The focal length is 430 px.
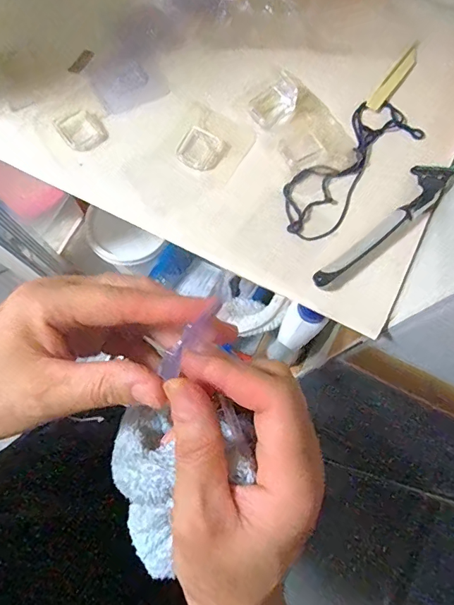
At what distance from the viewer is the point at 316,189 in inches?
12.46

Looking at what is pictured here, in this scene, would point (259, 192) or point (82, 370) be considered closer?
point (82, 370)

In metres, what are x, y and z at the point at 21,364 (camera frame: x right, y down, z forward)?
(-0.099, 0.030, 0.205)

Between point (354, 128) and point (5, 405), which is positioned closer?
point (5, 405)

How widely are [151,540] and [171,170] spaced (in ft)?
0.80

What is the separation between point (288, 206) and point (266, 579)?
0.23 metres

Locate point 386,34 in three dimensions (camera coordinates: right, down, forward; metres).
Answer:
(0.129, -0.217, 0.346)

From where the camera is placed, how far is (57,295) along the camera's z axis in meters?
0.21

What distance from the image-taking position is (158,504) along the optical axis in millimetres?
211

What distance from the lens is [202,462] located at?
18.6cm

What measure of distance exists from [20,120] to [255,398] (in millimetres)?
287

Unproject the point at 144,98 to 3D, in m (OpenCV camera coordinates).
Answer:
(-0.065, -0.161, 0.338)

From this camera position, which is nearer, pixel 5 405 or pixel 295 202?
pixel 5 405

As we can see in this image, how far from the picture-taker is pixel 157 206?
31.7cm

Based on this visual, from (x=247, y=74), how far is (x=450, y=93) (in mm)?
160

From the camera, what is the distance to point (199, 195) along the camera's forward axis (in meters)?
0.32

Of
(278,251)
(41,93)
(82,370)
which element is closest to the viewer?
(82,370)

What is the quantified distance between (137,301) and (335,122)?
0.22 meters

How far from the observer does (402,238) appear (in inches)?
12.08

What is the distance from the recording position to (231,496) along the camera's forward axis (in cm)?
19.1

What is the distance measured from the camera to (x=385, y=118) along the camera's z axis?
331 millimetres

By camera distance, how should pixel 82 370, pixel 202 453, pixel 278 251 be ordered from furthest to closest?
pixel 278 251, pixel 82 370, pixel 202 453

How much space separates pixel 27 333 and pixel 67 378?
0.094 feet
